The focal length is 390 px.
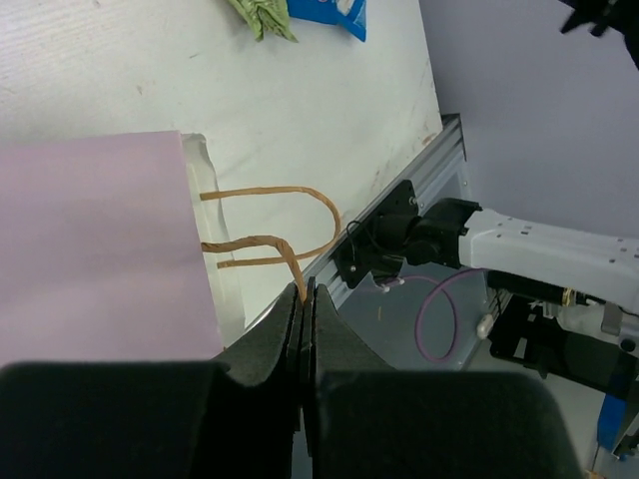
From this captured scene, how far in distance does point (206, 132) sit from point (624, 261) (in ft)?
1.382

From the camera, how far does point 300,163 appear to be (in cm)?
47.1

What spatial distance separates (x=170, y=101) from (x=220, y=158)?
70 mm

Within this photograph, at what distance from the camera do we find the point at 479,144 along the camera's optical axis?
73.7 cm

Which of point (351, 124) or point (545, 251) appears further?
point (351, 124)

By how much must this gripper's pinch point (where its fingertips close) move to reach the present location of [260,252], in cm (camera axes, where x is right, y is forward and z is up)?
(-6.8, 30.1, 1.3)

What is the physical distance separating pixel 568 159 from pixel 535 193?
0.297ft

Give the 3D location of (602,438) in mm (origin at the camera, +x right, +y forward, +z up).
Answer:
(1362, 1896, -965)

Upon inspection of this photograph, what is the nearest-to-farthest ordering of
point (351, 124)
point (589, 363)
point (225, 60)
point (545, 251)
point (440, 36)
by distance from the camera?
point (225, 60) < point (545, 251) < point (351, 124) < point (440, 36) < point (589, 363)

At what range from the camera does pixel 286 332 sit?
94 mm

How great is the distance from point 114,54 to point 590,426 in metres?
2.443

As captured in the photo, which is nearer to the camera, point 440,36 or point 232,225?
point 232,225

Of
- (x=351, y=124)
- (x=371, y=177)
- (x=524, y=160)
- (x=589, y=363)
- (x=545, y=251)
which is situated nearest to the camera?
(x=545, y=251)

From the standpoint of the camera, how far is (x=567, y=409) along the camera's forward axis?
197.5cm

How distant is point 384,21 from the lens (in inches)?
21.24

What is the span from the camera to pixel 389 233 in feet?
1.809

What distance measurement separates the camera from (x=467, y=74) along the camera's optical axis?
2.185ft

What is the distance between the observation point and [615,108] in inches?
22.41

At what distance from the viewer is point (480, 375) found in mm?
35

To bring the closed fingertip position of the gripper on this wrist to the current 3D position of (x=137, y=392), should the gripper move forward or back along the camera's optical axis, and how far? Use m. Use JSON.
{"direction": "back", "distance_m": 0.115}

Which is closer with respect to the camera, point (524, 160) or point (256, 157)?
point (256, 157)

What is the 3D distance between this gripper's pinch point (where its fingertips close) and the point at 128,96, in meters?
0.276

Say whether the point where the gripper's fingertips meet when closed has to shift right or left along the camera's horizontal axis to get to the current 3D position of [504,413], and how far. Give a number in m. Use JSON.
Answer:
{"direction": "right", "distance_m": 0.023}

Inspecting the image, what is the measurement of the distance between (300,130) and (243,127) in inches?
3.15

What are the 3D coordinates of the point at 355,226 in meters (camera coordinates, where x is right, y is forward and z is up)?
(0.043, 0.561, 0.024)

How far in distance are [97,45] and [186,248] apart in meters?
0.221

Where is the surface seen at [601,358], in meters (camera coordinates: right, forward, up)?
(1.366, 1.906, -0.576)
